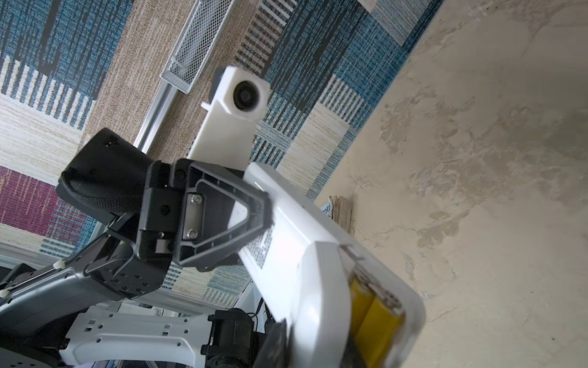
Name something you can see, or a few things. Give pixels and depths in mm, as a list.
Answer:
- cover (316,280): 81 mm
- batteries (376,321): 84 mm

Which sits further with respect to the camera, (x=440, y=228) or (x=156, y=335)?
(x=156, y=335)

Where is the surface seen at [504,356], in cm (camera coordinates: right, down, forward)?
(18.5, 14.2, 21.8)

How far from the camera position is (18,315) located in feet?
1.047

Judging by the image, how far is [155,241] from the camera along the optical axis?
0.609 ft

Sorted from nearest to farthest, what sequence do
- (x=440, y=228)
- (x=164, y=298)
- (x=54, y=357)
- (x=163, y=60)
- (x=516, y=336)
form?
(x=516, y=336) → (x=440, y=228) → (x=54, y=357) → (x=163, y=60) → (x=164, y=298)

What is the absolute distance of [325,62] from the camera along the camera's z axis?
0.613 metres

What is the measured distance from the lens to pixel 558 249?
0.705 feet

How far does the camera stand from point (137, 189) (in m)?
0.237

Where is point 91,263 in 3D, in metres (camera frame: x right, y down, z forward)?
(-0.208, 0.076, 0.284)

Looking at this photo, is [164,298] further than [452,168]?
Yes

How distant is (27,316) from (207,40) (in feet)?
1.556

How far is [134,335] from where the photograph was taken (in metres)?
0.404

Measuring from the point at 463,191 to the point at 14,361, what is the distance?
59.5cm

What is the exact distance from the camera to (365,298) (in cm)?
8.9

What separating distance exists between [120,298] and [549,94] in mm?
512

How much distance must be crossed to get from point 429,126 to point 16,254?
936 mm

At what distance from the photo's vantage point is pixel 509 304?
22.9cm
